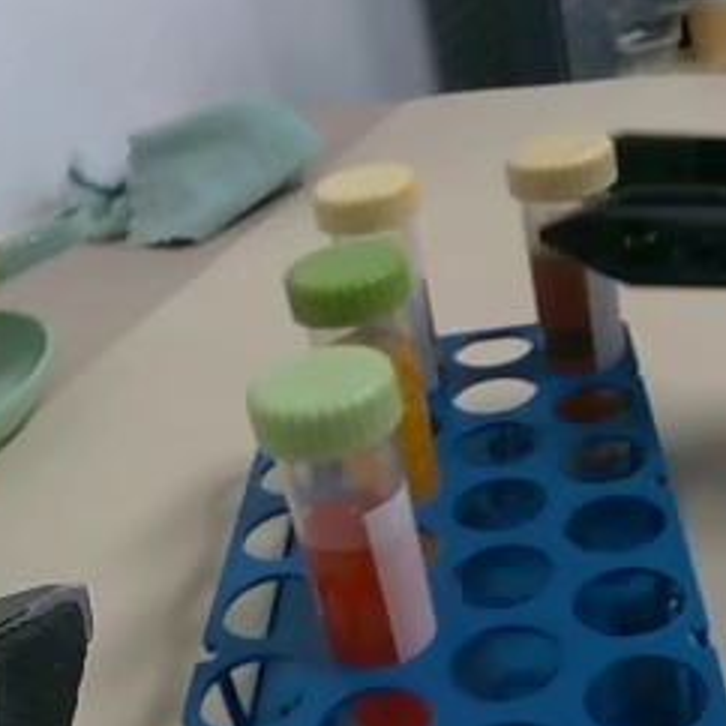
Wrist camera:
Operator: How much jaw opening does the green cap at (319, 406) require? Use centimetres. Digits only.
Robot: 3.2
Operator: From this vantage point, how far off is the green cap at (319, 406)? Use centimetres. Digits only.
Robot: 25.2
